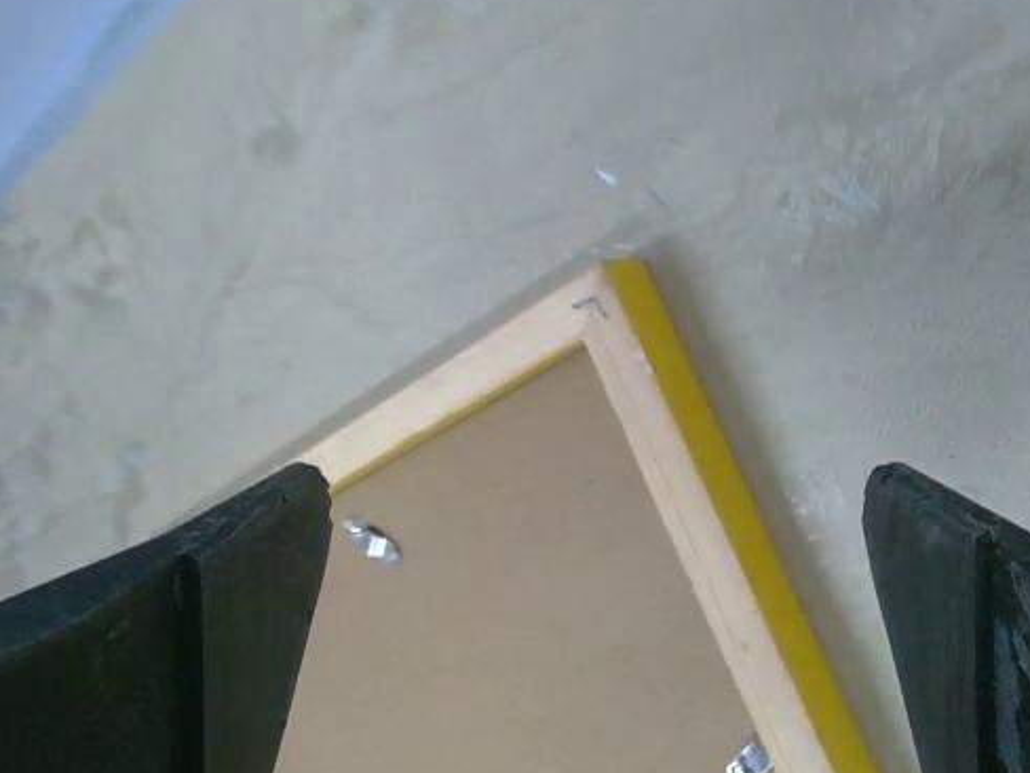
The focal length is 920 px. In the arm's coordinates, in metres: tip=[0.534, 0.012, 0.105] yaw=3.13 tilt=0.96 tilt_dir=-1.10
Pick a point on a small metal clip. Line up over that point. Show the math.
Small metal clip: pixel (748, 769)
Where the gripper would land: (806, 424)
Gap right in the picture ≈ -0.015 m
Gap up in the picture ≈ -0.094 m
Picture right, in the arm's axes = (cos(yaw), sin(yaw)) = (cos(3.13), sin(3.13)) = (-1.000, 0.012)
Picture up, in the arm's axes = (-sin(yaw), cos(yaw)) = (-0.012, -1.000)
Move = gap right × picture right + gap up × picture up = -0.015 × (-1.000, 0.012) + (-0.094) × (-0.012, -1.000) = (0.016, 0.094) m
Target = tip + move = (0.534, 0.012) + (0.016, 0.094) = (0.550, 0.106) m
Length of the move = √(0.016² + 0.094²) = 0.095 m
Lined up before the move (within 0.02 m)? 0.095 ≥ 0.02, so no
